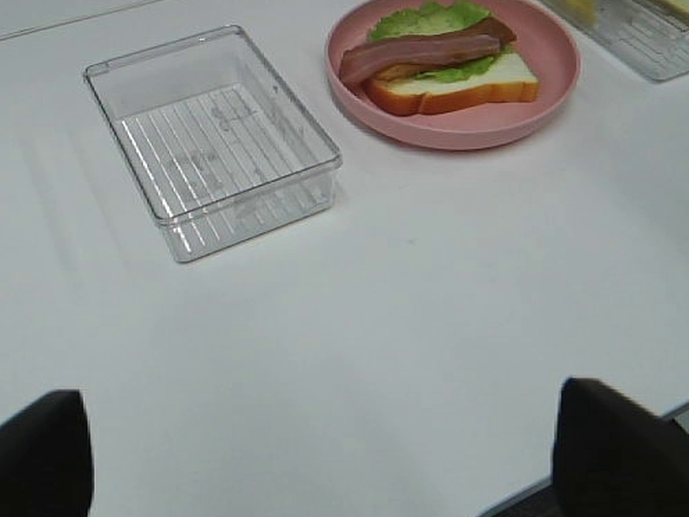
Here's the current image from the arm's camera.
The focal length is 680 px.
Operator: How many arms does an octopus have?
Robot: An octopus has eight arms.
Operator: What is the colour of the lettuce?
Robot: Light green
Operator: Is point [642, 49] or is point [674, 350] the farther one from the camera?
Robot: Point [642, 49]
Operator: Which one's further back, the plate at [453, 125] or point [320, 238]?
Robot: The plate at [453, 125]
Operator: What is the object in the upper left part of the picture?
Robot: An empty clear plastic container
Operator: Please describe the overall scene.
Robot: A white tabletop holds an empty transparent container and a round dish with bread, lettuce and bacon arranged on it. Part of another clear container is visible at the upper right. Two dark gripper fingers appear at the lower corners of the view.
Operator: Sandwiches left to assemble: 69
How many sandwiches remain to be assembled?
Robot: There are 69 sandwiches left to assemble.
